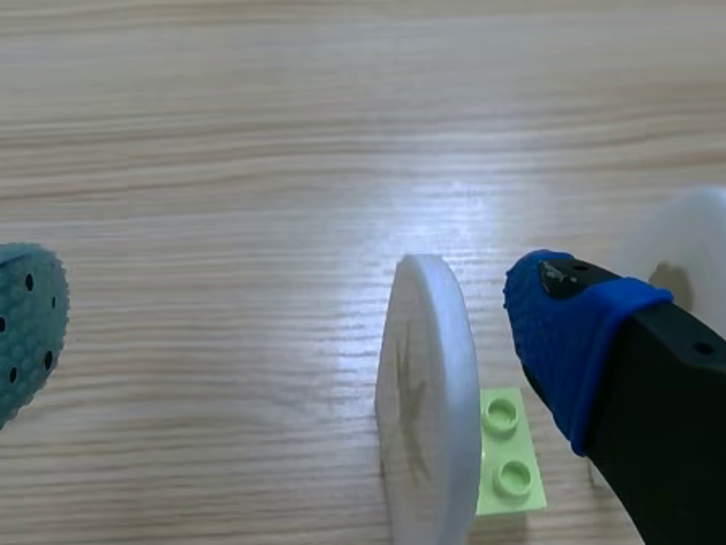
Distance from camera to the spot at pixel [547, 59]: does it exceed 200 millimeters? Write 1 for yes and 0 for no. 1
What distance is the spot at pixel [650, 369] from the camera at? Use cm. 8.7
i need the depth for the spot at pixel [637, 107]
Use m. 0.253
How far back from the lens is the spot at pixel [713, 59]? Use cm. 26.6
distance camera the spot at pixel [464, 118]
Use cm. 24.9
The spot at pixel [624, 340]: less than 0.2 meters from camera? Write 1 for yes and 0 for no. 1
